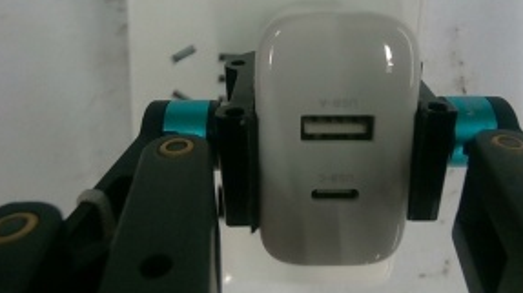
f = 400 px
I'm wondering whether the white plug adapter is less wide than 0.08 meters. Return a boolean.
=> True
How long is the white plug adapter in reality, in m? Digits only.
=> 0.06
